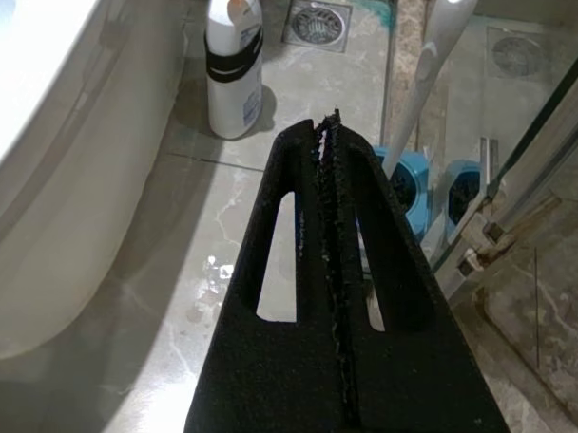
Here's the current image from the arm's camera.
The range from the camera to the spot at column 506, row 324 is 74.3 centimetres.
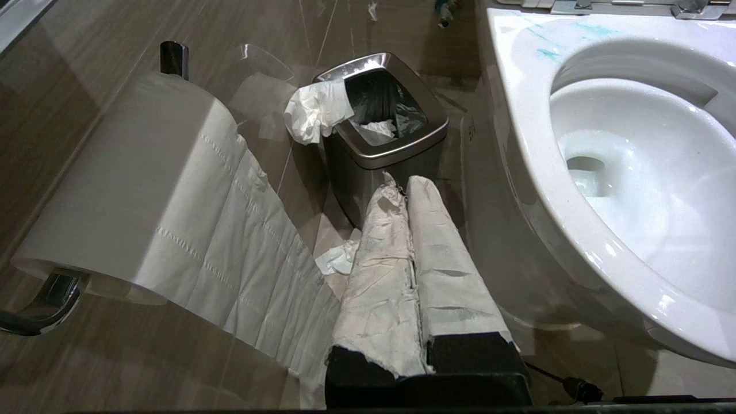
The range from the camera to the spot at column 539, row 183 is 39.6 centimetres.
